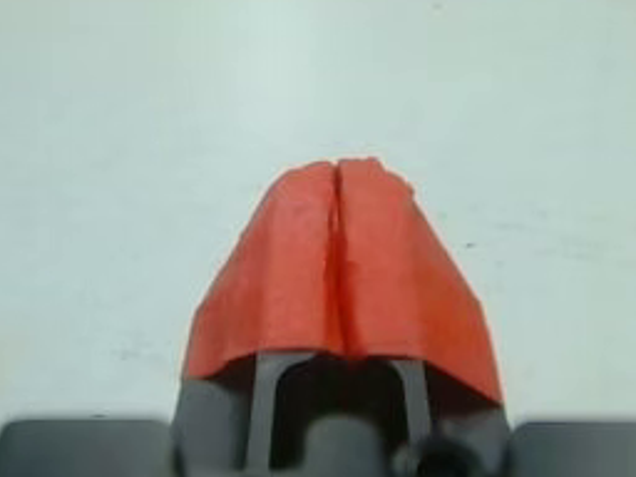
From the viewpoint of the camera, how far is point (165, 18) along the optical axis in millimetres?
527

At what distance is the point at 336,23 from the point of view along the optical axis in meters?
0.52

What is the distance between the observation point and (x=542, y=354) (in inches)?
8.69

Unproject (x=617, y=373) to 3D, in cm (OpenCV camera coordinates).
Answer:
(8.7, 3.9, 21.3)

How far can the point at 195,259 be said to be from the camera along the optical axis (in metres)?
0.26

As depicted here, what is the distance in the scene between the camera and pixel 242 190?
308 mm

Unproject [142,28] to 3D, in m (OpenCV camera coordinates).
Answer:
(-0.117, -0.141, 0.501)

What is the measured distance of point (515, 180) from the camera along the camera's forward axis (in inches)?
12.55

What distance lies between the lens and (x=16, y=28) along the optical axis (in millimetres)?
494

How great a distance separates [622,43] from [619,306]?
0.31 metres

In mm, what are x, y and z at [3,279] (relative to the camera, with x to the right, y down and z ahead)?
(-105, 14, 250)

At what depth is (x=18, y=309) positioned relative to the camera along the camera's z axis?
0.774ft

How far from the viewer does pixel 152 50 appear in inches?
18.22
